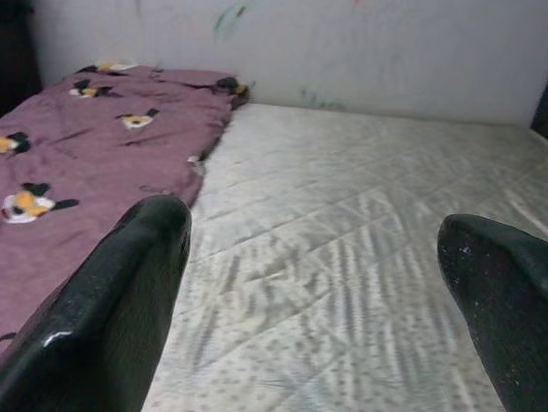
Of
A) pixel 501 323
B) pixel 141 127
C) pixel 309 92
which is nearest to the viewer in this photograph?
pixel 501 323

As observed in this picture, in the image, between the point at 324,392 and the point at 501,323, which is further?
the point at 324,392

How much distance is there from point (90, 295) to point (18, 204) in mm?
806

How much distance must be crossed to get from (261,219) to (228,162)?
253 mm

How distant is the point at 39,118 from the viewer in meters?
1.045

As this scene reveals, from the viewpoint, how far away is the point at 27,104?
1.114 meters

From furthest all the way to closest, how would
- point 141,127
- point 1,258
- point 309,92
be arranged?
point 309,92 > point 141,127 > point 1,258

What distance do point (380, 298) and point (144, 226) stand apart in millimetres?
588

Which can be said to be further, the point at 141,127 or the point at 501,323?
the point at 141,127

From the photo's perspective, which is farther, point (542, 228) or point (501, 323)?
point (542, 228)

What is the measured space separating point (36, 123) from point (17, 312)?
0.663 m

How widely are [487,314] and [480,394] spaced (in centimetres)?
50.7

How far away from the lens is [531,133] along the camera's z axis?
4.234 ft

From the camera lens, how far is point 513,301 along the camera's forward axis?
0.070 metres

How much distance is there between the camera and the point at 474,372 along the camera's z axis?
0.512 metres

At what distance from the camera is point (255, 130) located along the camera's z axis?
1.156 meters

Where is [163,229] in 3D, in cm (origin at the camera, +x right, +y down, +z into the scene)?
(-2.3, 0.5, 8.4)

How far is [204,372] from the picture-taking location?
49.4 centimetres

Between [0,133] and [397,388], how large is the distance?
3.372 feet

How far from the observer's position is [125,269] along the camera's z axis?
0.224 feet

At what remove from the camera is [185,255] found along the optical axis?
0.335 ft

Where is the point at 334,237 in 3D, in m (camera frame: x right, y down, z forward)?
(0.114, 0.059, 0.744)

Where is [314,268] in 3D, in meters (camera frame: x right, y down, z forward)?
(0.068, 0.105, 0.669)
